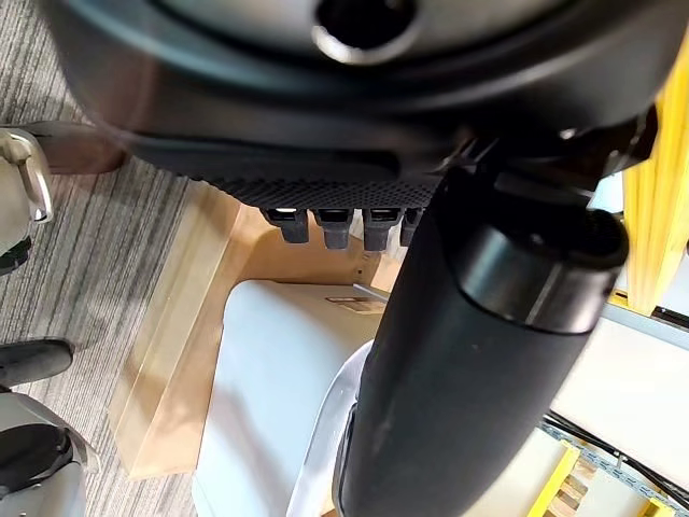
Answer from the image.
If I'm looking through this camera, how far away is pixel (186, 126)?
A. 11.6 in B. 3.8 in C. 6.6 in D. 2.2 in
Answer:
D
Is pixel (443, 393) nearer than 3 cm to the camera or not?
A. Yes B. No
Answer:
B
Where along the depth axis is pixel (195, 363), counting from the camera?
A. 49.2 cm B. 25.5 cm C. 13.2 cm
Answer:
A
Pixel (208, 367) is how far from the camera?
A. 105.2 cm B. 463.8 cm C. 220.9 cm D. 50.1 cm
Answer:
D
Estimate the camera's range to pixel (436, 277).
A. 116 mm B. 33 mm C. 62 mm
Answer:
C
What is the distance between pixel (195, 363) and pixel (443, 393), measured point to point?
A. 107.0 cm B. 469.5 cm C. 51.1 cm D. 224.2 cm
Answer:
C
